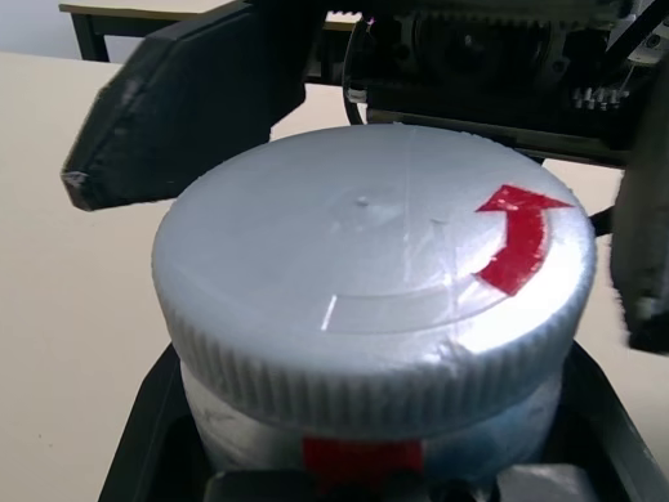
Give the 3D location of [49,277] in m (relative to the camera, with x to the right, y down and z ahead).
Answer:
(-0.183, 0.017, 0.320)

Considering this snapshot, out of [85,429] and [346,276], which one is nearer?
[346,276]

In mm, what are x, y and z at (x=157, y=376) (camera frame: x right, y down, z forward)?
(-31, 22, 86)

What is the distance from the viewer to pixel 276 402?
2.32 inches

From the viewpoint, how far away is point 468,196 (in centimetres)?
7.7

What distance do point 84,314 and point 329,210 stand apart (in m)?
0.27

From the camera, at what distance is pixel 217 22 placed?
0.11m

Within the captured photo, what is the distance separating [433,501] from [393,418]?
0.039 feet

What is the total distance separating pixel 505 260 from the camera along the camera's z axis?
0.07 metres

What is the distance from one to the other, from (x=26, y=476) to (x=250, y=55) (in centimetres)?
20.4

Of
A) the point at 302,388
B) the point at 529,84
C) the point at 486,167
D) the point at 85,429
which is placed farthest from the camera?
the point at 85,429

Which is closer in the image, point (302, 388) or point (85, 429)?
point (302, 388)

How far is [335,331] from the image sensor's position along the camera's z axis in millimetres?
58

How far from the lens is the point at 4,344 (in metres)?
0.27

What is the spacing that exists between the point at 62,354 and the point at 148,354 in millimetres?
46

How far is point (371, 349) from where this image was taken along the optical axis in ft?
0.18

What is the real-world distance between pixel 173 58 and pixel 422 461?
88mm

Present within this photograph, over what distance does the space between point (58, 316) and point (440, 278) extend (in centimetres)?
29.0

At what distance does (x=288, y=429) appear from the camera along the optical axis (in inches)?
2.41

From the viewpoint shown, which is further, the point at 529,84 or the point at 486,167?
the point at 529,84

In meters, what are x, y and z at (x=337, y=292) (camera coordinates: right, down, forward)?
(0.000, 0.005, 0.062)

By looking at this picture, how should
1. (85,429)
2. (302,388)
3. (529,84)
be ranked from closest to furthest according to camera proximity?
(302,388), (529,84), (85,429)

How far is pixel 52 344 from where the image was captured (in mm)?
274
